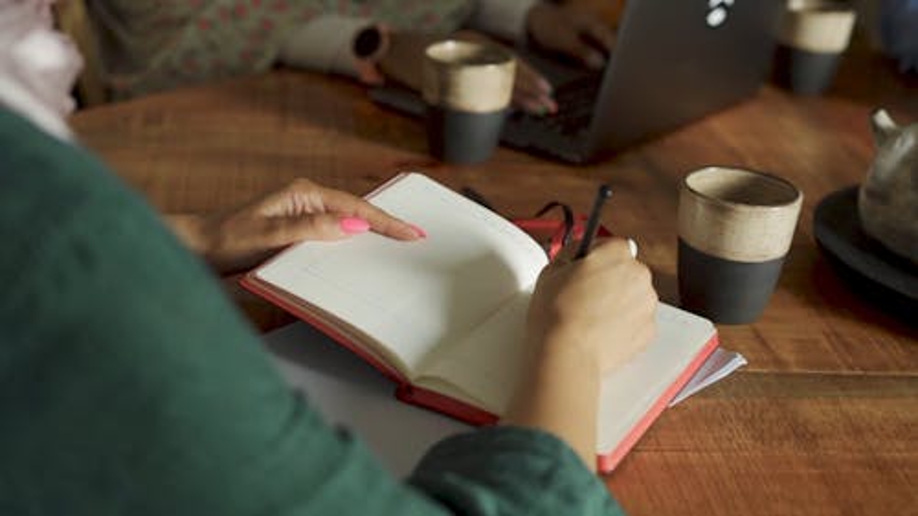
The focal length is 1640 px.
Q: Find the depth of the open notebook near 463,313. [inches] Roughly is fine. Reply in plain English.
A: The camera is separated from the open notebook near 463,313 by 40 inches.
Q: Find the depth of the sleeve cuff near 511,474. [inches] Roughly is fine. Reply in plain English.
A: The camera is separated from the sleeve cuff near 511,474 by 32 inches.
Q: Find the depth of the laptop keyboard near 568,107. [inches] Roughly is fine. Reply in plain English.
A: The camera is separated from the laptop keyboard near 568,107 by 56 inches.
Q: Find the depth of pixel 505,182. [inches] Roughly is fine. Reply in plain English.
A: The camera is separated from pixel 505,182 by 50 inches.
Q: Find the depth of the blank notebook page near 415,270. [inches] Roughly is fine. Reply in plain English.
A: The camera is separated from the blank notebook page near 415,270 by 41 inches.
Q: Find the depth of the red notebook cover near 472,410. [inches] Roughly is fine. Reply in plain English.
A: The camera is separated from the red notebook cover near 472,410 by 38 inches.
